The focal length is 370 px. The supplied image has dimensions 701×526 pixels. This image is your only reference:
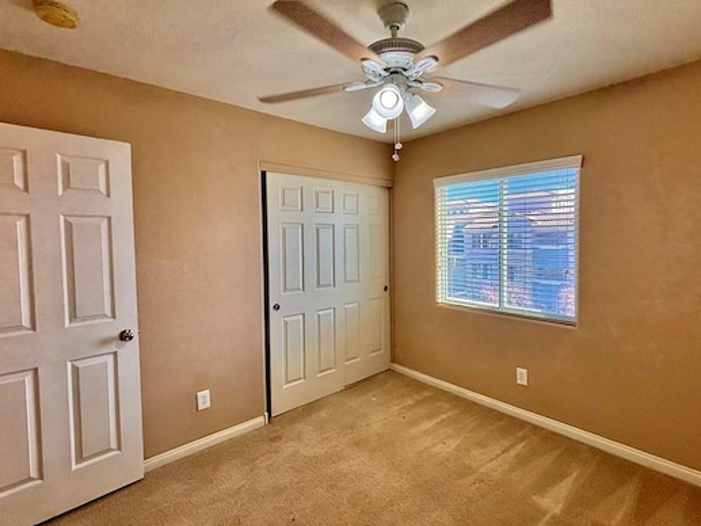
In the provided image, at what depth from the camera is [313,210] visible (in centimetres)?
314

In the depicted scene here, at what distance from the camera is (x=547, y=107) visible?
99.0 inches

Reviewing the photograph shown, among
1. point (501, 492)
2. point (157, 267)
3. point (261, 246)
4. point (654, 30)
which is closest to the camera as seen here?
point (654, 30)

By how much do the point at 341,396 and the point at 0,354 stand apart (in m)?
2.28

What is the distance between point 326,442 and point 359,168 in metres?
2.32

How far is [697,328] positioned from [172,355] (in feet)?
10.3

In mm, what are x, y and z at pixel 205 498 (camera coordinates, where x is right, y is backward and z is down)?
(-793, -2115, 1296)

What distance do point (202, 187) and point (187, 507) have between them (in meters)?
1.89

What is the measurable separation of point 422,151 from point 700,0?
219cm

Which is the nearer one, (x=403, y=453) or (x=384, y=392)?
(x=403, y=453)

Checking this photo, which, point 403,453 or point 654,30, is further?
point 403,453

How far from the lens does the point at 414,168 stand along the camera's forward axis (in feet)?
11.6

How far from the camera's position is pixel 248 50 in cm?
186

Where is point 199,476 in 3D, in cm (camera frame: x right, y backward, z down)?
(-90, -231, 129)

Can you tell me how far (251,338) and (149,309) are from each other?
74cm

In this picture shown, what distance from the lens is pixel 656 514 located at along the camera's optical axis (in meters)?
1.80

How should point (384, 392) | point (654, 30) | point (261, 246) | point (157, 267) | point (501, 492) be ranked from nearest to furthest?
point (654, 30) → point (501, 492) → point (157, 267) → point (261, 246) → point (384, 392)

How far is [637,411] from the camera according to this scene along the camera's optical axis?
2200 millimetres

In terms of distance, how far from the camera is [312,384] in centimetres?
322

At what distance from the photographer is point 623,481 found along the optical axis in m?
2.05

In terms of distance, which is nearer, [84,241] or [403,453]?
[84,241]

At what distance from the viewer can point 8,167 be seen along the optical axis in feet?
5.94

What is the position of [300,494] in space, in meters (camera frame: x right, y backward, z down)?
(-0.27, -2.10, 1.29)
